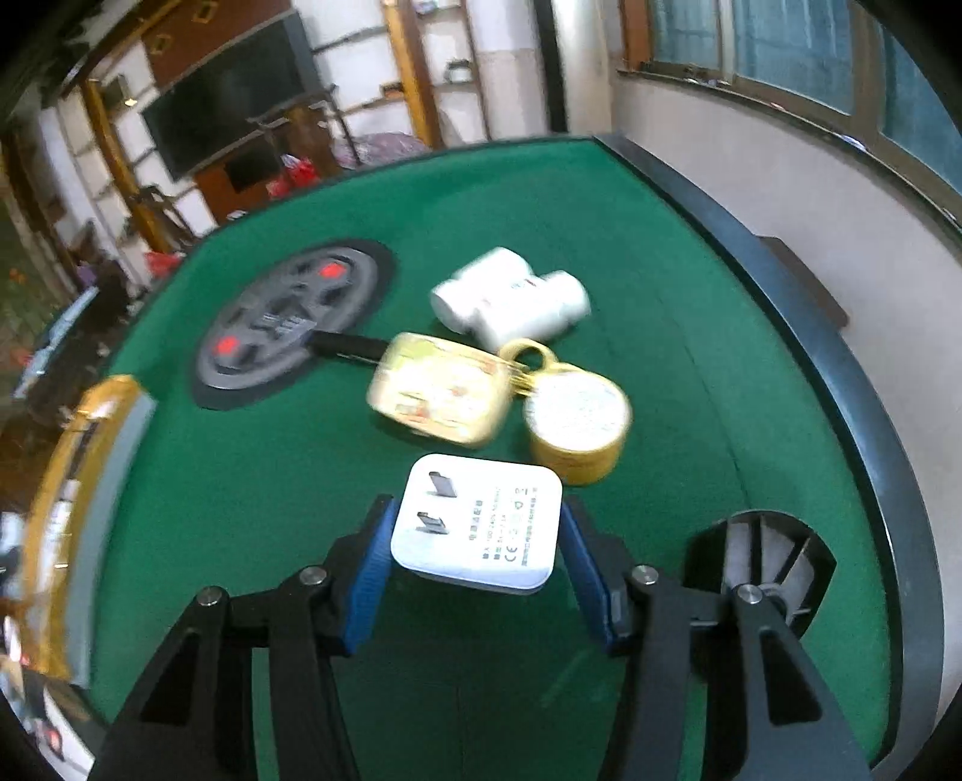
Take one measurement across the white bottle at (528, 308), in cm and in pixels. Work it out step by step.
Physical size ≈ 3.5 cm
Opposite edges: (516, 284), (544, 341)
Size in pixels = √((544 - 516)² + (341 - 284)²) = 64 px
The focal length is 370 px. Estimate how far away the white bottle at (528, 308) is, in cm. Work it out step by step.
Depth = focal length × physical size / size in pixels = 370 × 3.5 / 64 = 20.2 cm
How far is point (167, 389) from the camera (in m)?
0.27
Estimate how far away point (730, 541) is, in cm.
10.4
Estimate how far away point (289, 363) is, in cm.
24.6
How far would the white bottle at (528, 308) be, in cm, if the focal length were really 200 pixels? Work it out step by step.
Depth = focal length × physical size / size in pixels = 200 × 3.5 / 64 = 10.9 cm
